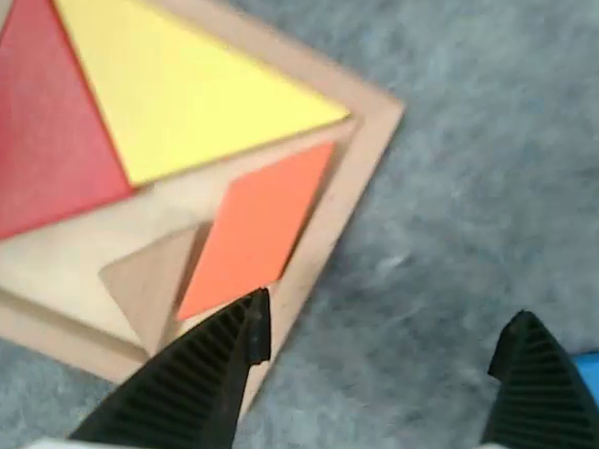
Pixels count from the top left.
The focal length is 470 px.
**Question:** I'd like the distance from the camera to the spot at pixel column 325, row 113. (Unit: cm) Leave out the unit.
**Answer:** 14.1

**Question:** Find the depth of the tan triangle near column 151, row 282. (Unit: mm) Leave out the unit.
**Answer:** 152

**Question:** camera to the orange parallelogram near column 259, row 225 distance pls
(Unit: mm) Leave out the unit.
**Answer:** 147

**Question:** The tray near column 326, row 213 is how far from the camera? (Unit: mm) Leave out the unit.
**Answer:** 148

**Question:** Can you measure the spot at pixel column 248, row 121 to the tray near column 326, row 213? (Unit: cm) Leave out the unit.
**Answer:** 3.7

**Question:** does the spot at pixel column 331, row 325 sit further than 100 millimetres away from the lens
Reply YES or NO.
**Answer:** YES.

